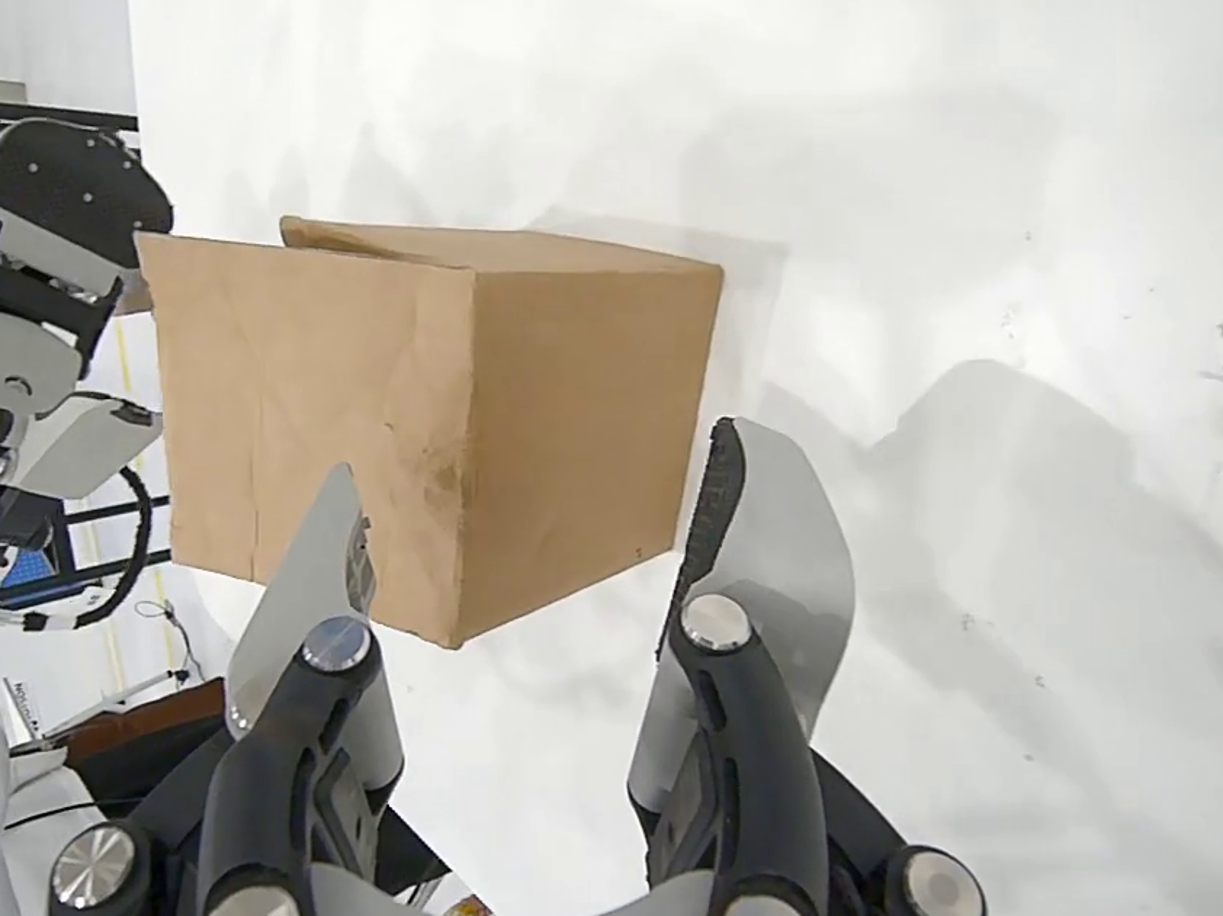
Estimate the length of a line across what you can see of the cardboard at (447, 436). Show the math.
Actual span ≈ 12.9 cm
Endpoints: (167, 421), (690, 450)
Apparent span = sqrt((690 - 167)^2 + (450 - 421)^2) = 524 px
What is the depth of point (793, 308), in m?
0.16
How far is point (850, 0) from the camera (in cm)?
14.2
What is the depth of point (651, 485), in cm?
18.2
